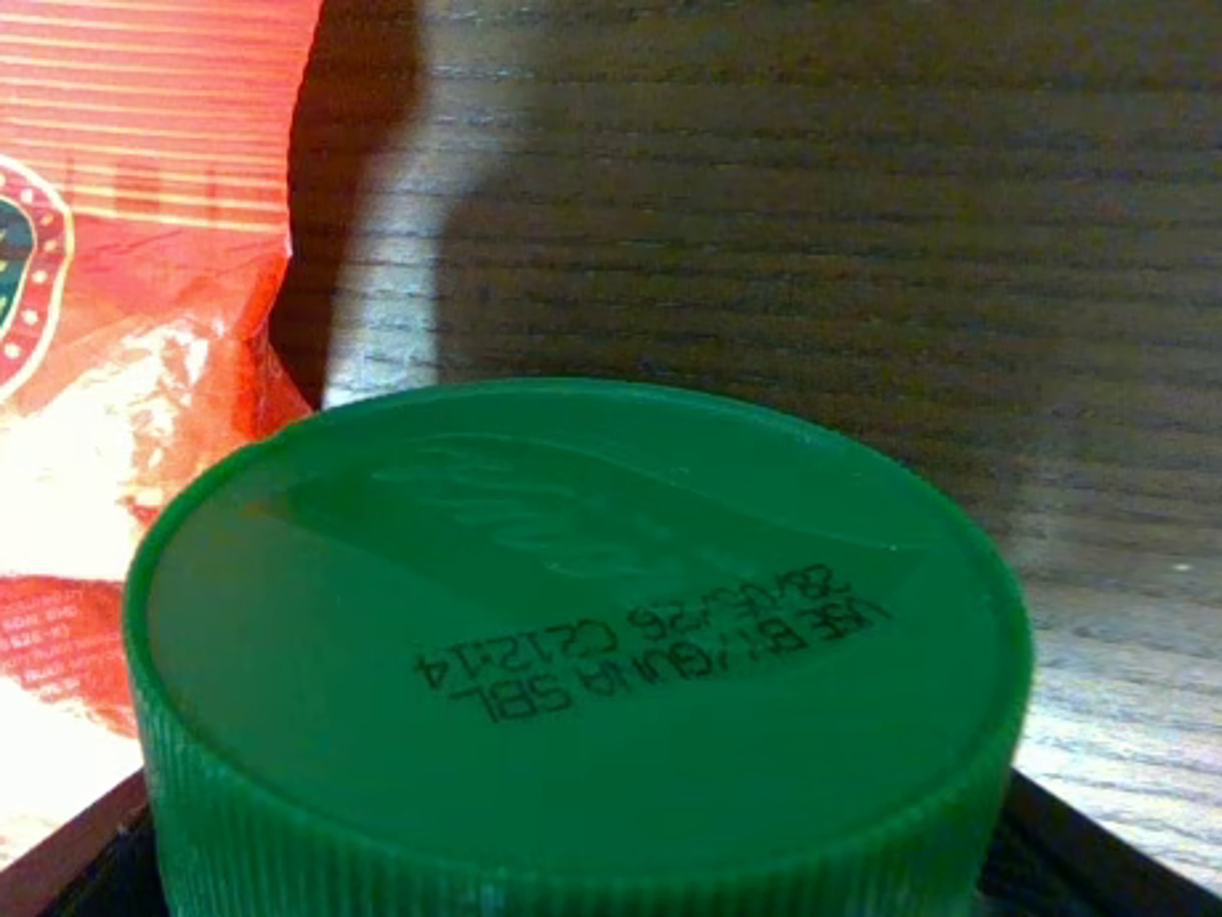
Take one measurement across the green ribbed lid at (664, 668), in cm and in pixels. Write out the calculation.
True span ≈ 6.4 cm
Opposite edges: (131, 668), (1032, 668)
Span in pixels = 1032 - 131 = 901 px
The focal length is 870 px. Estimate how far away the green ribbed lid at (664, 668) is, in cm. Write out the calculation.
Distance from the camera = focal length × true span / span in pixels = 870 × 6.4 / 901 = 6.2 cm
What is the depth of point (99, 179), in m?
0.079
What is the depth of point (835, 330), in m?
0.088
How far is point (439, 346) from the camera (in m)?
0.100
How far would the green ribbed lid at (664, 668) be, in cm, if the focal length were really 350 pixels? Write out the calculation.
Distance from the camera = focal length × true span / span in pixels = 350 × 6.4 / 901 = 2.5 cm
